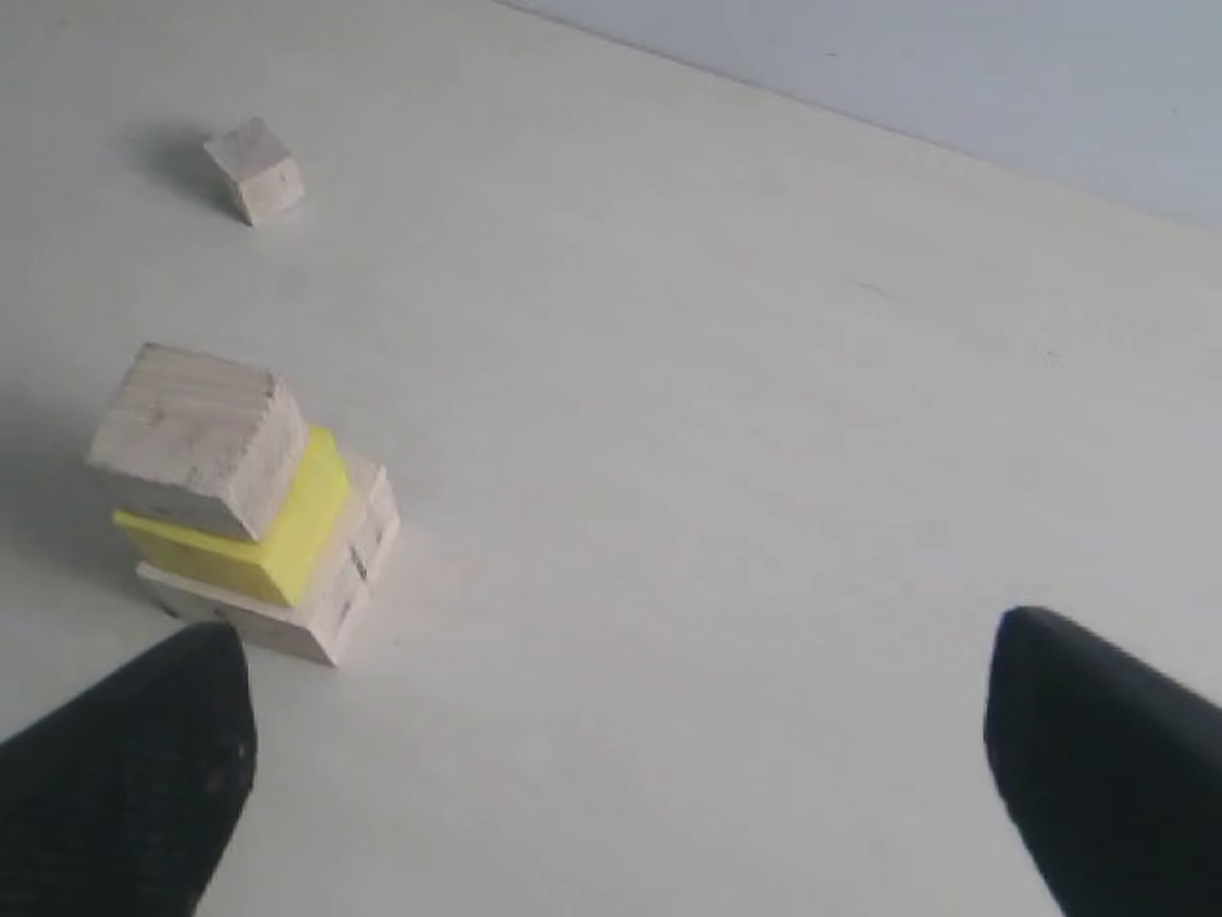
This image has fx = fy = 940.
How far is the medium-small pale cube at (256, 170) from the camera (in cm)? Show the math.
Physical size ≈ 4.1 cm
Edge pixels: (227, 186), (290, 152)
Size in the image = √((290 − 227)² + (186 − 152)²) = 72 px
Distance = focal length × physical size ÷ size in the image = 940 × 4.1 ÷ 72 = 53.5 cm
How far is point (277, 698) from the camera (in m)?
0.458
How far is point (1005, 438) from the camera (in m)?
0.561
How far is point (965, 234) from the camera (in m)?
0.635
